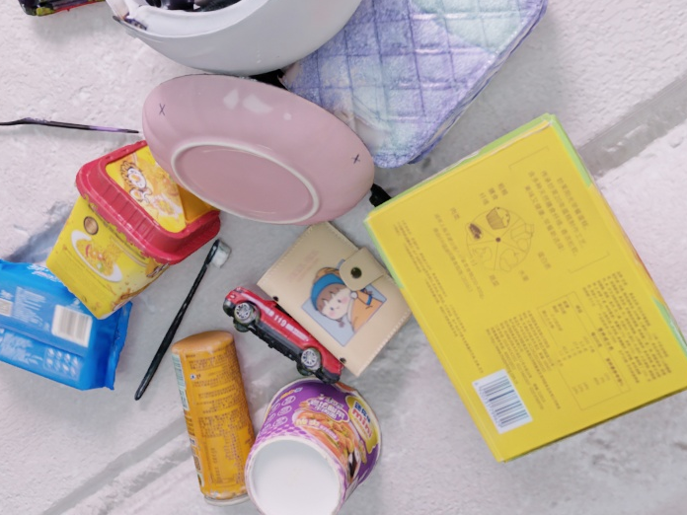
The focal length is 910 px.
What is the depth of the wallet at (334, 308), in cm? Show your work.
Opposite edges: (286, 249), (387, 343)
True size ≈ 11.7 cm
Size in the image = √((387 − 286)² + (343 − 249)²) = 138 px
Depth = focal length × true size / size in the image = 910 × 11.7 / 138 = 77.2 cm
